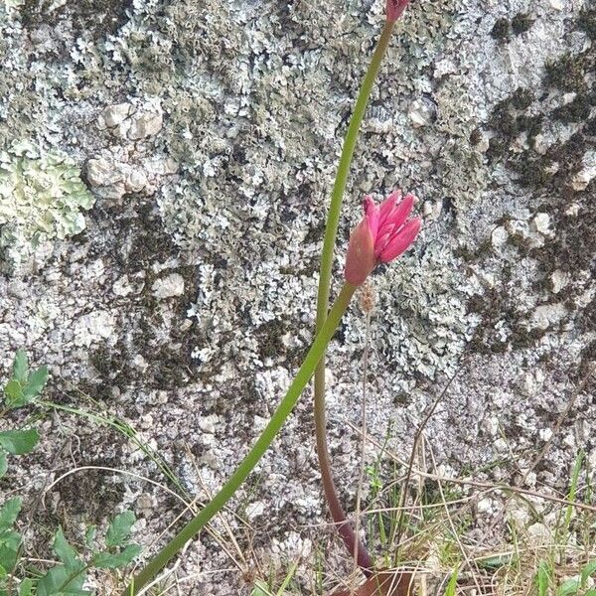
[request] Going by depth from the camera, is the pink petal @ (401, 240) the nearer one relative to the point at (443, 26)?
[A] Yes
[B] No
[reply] A
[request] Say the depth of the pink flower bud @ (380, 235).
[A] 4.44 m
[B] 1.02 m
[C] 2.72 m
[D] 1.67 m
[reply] B
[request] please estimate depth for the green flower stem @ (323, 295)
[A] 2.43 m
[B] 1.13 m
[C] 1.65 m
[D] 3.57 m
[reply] B
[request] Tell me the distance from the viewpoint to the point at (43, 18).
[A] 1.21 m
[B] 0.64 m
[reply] A
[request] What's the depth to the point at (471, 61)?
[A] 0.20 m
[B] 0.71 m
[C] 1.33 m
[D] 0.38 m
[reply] C
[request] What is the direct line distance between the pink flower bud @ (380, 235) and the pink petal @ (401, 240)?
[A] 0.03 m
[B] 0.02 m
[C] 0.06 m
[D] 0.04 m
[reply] B
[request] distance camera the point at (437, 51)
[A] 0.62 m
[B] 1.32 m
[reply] B
